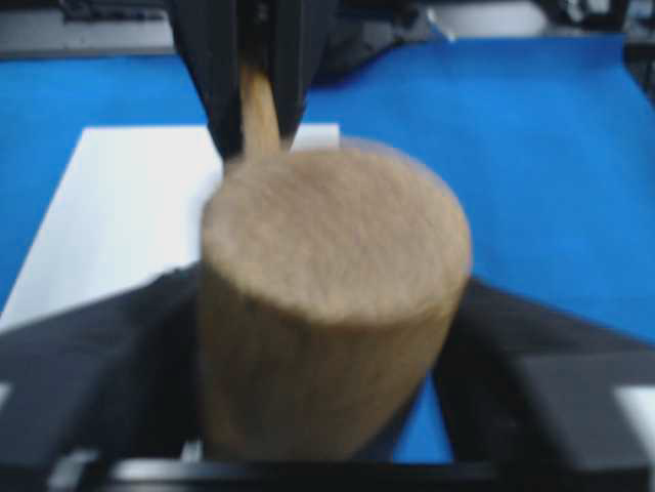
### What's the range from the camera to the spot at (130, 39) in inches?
27.8

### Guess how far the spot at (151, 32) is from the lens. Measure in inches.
28.3

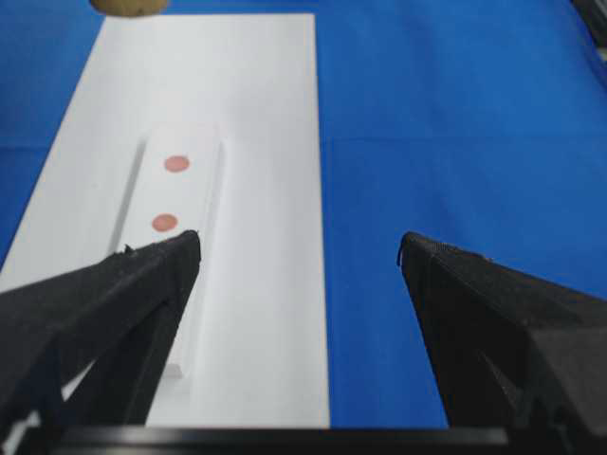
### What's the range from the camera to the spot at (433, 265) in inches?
5.3

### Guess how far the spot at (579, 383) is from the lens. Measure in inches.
3.4

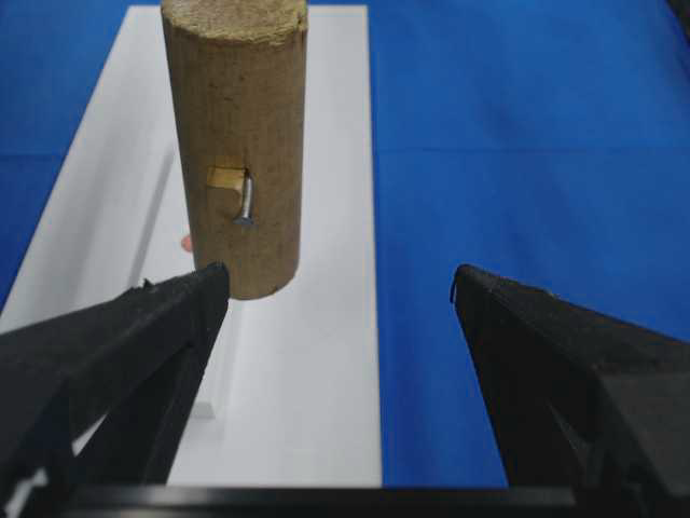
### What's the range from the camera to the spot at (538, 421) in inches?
5.1

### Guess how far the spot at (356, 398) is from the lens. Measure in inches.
14.9

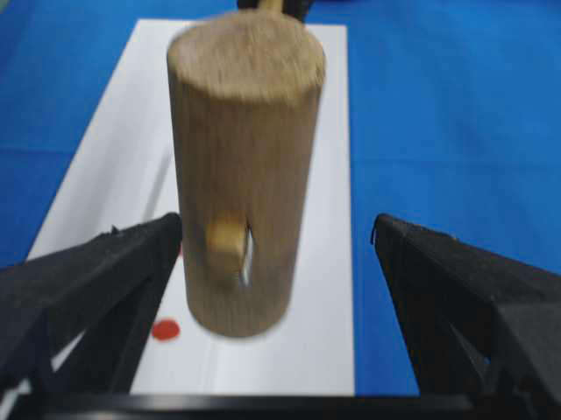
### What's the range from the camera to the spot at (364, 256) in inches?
15.6

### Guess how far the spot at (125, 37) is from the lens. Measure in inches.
23.3

